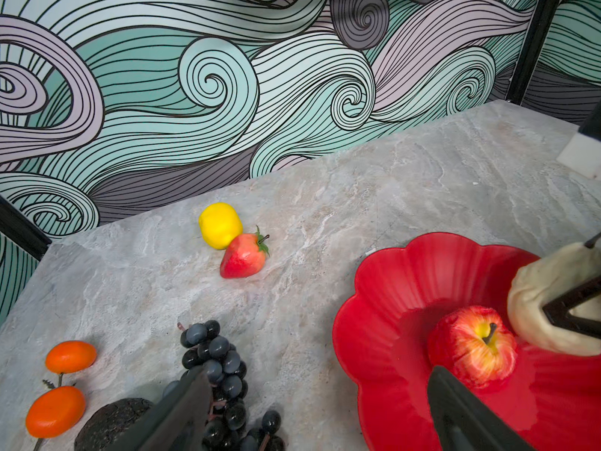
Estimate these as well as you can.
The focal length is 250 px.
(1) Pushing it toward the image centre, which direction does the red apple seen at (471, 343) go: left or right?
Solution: left
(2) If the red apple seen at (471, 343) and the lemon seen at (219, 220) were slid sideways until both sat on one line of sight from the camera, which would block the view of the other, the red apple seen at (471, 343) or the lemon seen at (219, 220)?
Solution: the red apple
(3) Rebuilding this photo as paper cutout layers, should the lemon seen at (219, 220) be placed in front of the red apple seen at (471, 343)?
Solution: no
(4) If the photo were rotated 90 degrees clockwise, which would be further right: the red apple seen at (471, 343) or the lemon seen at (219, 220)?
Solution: the lemon
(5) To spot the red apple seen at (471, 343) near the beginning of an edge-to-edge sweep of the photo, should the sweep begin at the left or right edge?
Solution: right
